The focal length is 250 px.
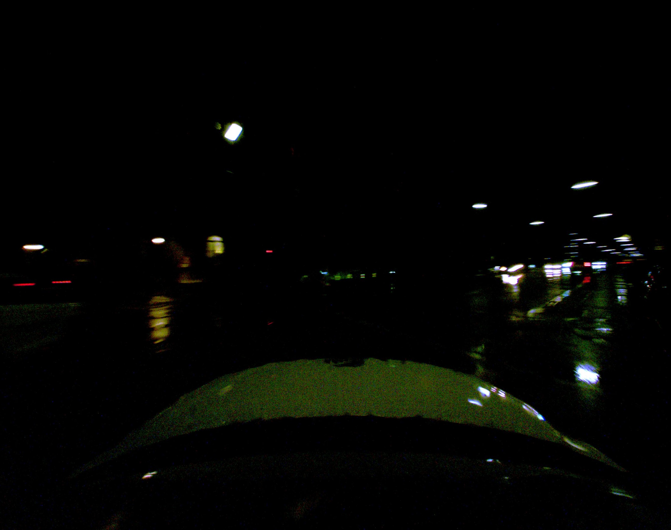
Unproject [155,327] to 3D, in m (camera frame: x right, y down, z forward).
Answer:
(-4.65, 1.59, 6.33)

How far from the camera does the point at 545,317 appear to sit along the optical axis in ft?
23.0

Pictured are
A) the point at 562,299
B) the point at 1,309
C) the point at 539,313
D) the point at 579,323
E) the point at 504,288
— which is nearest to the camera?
the point at 1,309

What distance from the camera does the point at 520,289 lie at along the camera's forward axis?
44.3 ft

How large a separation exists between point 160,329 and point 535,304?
38.9 feet

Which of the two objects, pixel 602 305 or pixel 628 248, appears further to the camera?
pixel 628 248

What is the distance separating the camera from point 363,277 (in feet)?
77.1

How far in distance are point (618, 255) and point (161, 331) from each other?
3223cm

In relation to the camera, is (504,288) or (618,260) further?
(618,260)

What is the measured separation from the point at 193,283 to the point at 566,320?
2412 centimetres

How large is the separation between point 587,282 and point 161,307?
4732cm

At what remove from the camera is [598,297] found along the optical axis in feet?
35.5

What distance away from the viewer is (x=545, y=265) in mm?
63422

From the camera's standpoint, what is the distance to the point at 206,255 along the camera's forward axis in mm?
23196

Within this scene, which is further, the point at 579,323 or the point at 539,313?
the point at 539,313

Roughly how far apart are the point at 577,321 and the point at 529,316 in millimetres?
1020

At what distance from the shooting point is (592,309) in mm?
8444

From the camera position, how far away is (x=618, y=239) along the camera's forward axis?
842 inches

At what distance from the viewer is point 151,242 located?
23.9m

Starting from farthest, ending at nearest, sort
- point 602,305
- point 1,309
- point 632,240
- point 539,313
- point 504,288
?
1. point 632,240
2. point 504,288
3. point 602,305
4. point 539,313
5. point 1,309

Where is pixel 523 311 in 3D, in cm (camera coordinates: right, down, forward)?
(578, 149, 790)

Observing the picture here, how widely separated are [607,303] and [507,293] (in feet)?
10.6

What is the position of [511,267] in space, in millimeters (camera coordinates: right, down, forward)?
(23913, 509, 35103)
